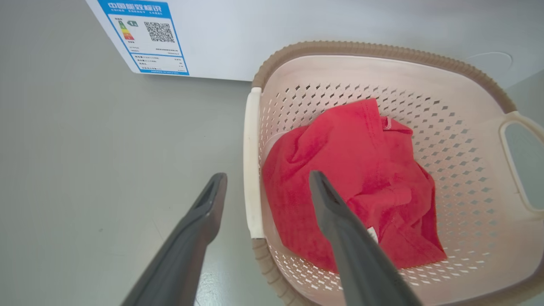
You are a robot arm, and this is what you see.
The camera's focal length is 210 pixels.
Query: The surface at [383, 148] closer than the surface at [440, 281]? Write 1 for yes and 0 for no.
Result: 0
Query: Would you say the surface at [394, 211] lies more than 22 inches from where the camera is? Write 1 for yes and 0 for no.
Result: 0
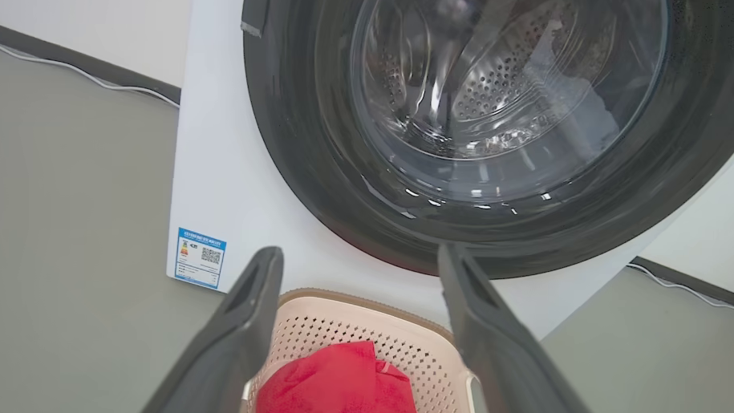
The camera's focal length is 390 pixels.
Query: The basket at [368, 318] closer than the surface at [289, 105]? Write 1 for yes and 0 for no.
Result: 0
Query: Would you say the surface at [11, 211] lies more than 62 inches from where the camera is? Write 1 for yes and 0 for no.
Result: 0
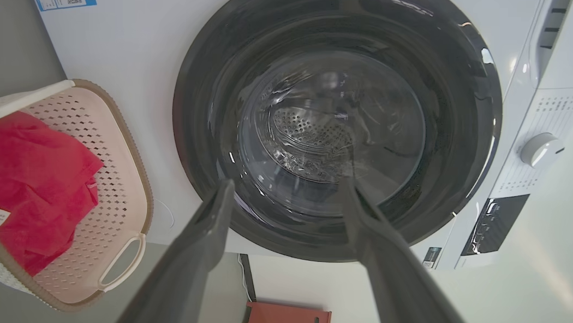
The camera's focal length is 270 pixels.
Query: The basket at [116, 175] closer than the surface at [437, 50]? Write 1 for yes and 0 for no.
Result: 0
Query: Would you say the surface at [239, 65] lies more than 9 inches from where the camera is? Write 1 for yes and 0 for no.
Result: 1
